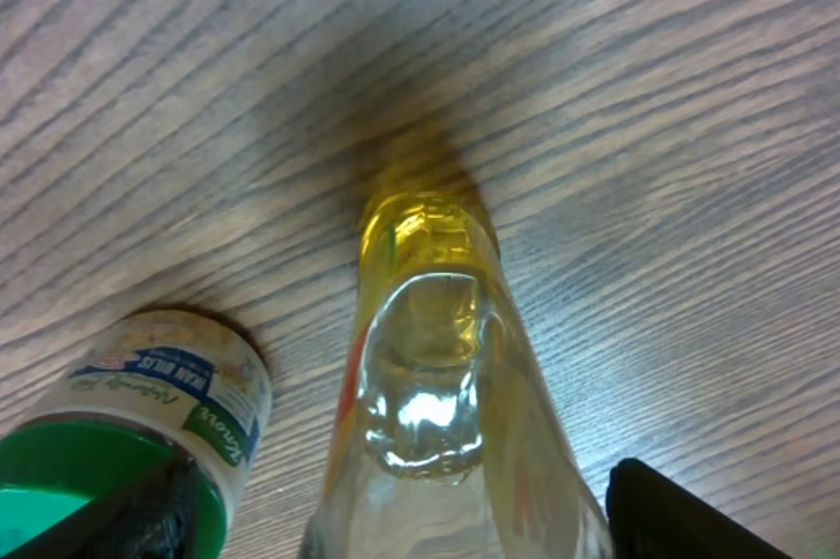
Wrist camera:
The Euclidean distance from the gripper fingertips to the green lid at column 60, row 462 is 0.086 m.
